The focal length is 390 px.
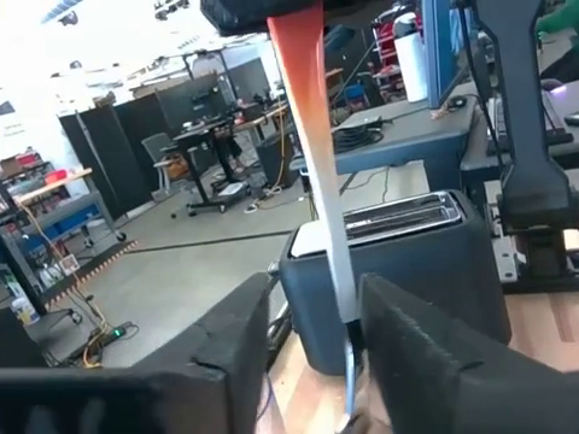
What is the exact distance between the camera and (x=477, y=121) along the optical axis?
1027 mm

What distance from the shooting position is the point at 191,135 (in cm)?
509.8

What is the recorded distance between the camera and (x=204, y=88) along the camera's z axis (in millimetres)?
5264

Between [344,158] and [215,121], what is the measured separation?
444.3 cm

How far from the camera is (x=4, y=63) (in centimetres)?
468.7

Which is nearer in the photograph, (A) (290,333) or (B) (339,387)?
(B) (339,387)

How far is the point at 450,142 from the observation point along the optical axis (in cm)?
86.6

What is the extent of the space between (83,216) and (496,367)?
520.1 centimetres

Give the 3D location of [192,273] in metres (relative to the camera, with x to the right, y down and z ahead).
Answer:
(-0.819, 0.474, 3.271)

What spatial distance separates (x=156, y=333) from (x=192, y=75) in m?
3.847

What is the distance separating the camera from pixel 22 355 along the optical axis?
84.53 inches

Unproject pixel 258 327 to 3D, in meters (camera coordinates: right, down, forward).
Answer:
(-0.006, 0.023, 0.081)

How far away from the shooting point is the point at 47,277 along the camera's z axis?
11.726 feet

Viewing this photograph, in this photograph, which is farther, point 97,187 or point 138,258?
point 97,187

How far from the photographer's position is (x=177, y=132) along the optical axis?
5417mm

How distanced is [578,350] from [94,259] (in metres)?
4.472

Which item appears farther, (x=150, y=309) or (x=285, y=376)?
(x=150, y=309)

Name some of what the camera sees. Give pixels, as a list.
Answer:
- metal spoon [327, 217]
